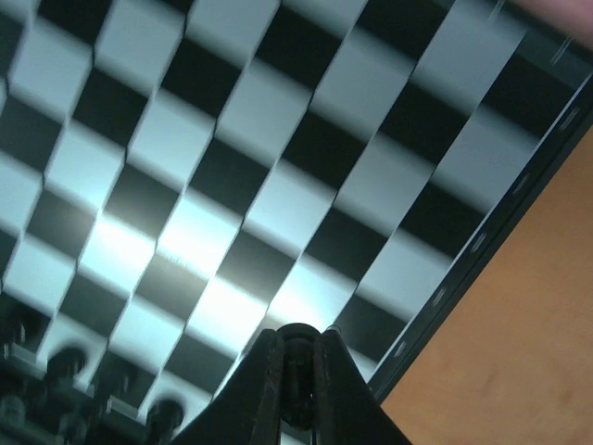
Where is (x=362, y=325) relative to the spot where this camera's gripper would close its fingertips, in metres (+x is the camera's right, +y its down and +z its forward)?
(0.031, 0.017, 0.083)

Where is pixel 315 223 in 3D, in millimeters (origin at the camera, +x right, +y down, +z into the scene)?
(8, 1, 168)

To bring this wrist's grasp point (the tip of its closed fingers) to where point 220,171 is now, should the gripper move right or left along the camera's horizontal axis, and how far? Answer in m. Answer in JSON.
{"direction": "left", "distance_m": 0.036}

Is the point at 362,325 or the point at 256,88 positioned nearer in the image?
the point at 256,88

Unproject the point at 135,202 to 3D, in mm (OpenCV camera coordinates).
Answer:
(-77, -9, 172)

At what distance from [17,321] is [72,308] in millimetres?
30

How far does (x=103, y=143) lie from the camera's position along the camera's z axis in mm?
167

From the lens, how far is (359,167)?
0.16m

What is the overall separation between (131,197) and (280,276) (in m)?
0.08

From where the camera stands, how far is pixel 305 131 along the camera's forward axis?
159mm

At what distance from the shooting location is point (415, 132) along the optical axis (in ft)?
0.51

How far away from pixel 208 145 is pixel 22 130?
8.9cm

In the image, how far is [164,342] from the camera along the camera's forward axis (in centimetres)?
18.8

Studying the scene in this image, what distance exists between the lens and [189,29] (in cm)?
15.3

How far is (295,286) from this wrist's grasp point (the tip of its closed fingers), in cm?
8.0

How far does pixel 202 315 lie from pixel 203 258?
3.1 cm

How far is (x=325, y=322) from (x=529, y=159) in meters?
0.12

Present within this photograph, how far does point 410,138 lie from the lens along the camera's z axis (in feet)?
0.52

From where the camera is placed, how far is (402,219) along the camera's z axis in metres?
0.17

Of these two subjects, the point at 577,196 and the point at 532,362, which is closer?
the point at 577,196

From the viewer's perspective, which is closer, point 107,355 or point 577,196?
point 577,196

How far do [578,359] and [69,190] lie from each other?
0.895 ft

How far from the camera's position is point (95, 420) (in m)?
0.20

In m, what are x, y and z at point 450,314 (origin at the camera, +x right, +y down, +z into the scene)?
(0.081, 0.049, 0.190)

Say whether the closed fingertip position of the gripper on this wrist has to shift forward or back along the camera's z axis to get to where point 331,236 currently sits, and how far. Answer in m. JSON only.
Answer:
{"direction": "forward", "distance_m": 0.074}
